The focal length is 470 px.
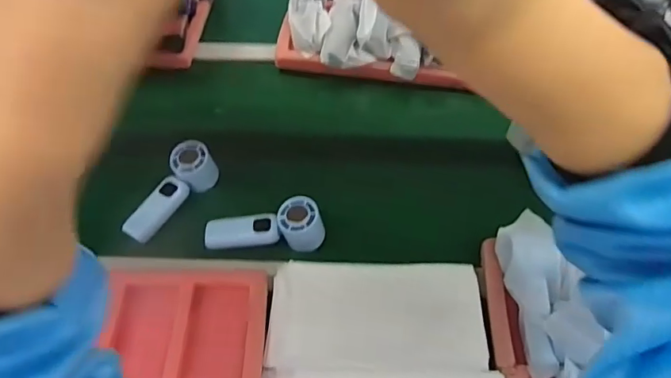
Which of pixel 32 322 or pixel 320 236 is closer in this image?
pixel 32 322

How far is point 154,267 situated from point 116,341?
0.095 m

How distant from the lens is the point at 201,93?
90.8cm

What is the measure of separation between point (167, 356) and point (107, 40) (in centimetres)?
44.2

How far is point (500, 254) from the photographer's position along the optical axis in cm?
57.7

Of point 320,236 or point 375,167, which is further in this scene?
point 375,167

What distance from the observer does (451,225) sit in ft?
2.419

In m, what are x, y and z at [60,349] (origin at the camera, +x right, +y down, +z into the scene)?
(-0.145, 0.085, 0.250)

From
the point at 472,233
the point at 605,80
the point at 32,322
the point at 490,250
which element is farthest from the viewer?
the point at 472,233

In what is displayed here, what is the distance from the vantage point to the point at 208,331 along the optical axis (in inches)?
21.29

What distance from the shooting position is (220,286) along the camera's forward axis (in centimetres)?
57.1

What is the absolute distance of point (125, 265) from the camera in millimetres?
582

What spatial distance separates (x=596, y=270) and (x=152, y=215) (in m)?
0.554

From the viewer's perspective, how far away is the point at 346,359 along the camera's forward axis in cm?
57.5

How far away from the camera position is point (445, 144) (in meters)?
0.728

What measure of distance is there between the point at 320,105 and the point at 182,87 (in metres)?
0.265

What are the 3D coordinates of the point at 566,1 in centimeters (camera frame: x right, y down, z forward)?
(8.9, -7.2, 18.2)

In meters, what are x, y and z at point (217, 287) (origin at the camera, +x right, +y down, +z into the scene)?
(-0.142, 0.118, 0.571)

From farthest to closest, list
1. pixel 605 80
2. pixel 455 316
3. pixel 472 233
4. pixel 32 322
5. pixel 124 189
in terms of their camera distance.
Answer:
pixel 124 189, pixel 472 233, pixel 455 316, pixel 32 322, pixel 605 80

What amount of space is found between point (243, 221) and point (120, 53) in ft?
1.539

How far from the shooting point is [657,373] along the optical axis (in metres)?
0.210

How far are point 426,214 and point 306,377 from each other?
31.7 cm

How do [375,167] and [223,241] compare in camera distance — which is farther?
[375,167]
